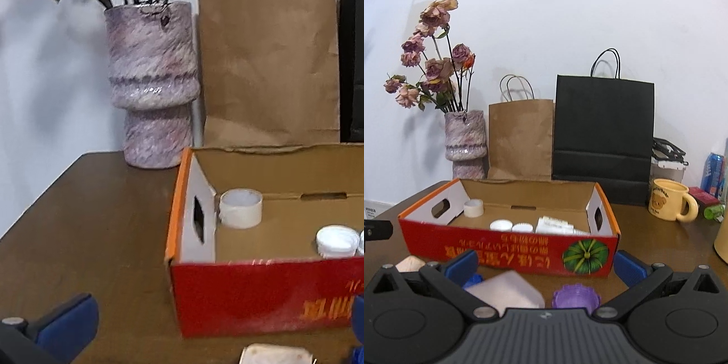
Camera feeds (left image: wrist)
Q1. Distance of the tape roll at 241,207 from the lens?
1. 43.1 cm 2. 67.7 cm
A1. 1.

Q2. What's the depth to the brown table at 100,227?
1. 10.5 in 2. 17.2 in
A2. 2.

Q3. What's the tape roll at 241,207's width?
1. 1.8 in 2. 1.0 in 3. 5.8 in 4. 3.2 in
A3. 1.

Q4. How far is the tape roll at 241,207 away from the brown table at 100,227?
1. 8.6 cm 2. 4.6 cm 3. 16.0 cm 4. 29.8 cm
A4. 3.

